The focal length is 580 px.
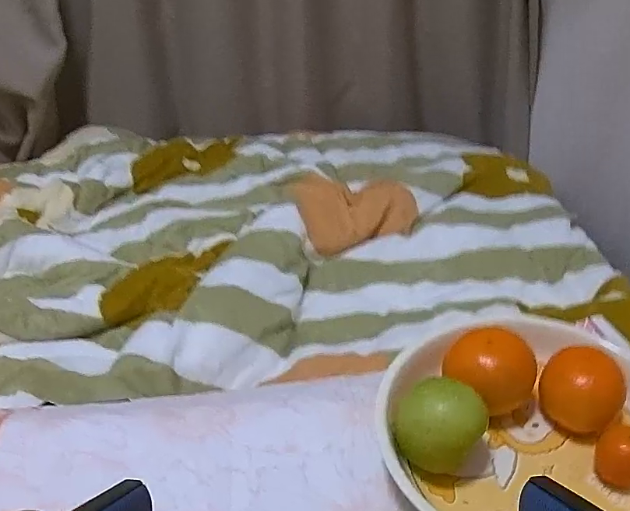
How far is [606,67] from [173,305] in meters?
0.920

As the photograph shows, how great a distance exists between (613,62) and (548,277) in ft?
1.679

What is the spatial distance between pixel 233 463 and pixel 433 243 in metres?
0.636

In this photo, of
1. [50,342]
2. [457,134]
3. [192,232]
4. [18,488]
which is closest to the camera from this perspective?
[18,488]

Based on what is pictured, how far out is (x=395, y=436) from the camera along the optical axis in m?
0.303

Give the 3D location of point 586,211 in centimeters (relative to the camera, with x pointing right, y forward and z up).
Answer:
(57.4, 115.2, 11.0)

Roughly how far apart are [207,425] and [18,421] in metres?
0.139

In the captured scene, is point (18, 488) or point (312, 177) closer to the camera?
point (18, 488)

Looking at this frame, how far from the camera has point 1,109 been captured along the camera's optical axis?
3.996ft

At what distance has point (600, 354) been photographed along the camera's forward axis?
332 millimetres

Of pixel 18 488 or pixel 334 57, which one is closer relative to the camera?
pixel 18 488

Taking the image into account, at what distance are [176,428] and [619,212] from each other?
0.988 metres

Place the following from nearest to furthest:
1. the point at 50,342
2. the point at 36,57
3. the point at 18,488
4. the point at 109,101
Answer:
the point at 18,488
the point at 50,342
the point at 36,57
the point at 109,101

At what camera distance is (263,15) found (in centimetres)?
129.9

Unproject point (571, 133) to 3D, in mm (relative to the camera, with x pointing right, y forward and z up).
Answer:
(554, 1177, 286)

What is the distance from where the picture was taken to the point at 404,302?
30.75 inches

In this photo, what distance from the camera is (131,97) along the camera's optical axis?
4.428 feet

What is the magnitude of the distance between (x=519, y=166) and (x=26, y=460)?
107.9 centimetres

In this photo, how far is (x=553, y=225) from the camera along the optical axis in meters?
0.914

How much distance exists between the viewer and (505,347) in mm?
336

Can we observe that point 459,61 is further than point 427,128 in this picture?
No

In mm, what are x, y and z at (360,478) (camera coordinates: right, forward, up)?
(26, 314, -127)

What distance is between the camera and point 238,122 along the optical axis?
1.440 m
